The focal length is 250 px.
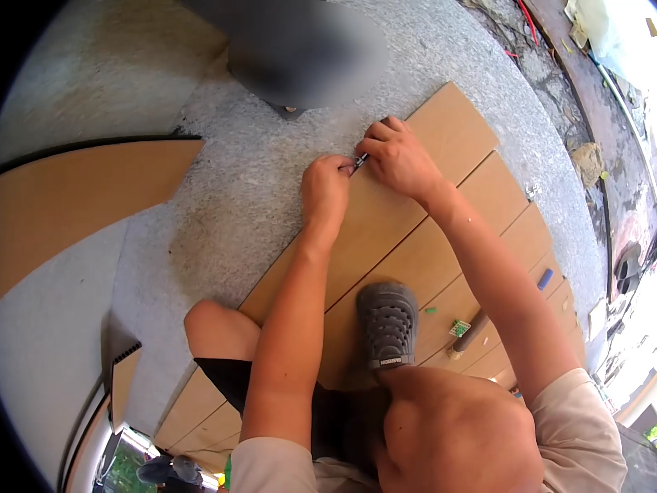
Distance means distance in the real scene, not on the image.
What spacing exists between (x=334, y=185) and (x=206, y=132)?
0.288 metres

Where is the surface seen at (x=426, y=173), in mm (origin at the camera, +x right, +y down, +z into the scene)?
(140, -107, 337)

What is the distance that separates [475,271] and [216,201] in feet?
1.556

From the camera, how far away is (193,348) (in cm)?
44.9

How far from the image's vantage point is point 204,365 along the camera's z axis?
436 millimetres

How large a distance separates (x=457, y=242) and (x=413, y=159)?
0.445 ft

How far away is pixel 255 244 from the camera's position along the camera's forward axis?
19.68 inches

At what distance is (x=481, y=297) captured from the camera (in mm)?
314

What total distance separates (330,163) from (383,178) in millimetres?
81

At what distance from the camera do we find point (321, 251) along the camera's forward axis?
326 mm

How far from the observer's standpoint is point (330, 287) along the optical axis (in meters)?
0.517

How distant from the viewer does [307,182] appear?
363 mm

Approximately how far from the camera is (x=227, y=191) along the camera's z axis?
45.7 centimetres

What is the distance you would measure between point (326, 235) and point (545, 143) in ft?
1.679

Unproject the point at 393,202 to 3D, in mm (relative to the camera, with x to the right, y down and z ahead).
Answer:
(110, -77, 420)

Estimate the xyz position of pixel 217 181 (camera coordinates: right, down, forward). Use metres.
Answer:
(-0.219, -0.126, 0.449)

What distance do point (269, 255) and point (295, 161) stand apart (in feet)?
0.640

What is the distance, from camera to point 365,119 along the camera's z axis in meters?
0.393
